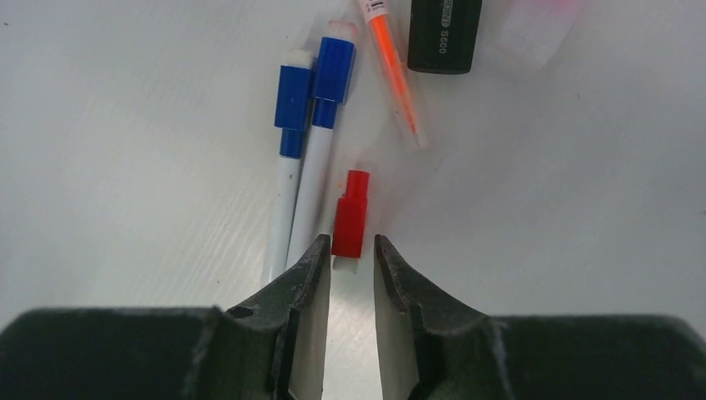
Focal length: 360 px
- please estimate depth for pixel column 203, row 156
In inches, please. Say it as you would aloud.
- six inches
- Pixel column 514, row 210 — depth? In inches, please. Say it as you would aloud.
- six inches
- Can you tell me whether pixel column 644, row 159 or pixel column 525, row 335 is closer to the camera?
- pixel column 525, row 335
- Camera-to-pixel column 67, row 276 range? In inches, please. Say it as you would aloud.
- seven inches
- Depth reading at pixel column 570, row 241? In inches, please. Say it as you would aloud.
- six inches
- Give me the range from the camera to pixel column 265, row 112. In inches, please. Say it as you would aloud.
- six inches
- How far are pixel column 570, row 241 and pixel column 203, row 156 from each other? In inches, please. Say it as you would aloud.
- six inches
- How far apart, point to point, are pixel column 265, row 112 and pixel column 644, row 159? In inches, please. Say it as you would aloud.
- six inches
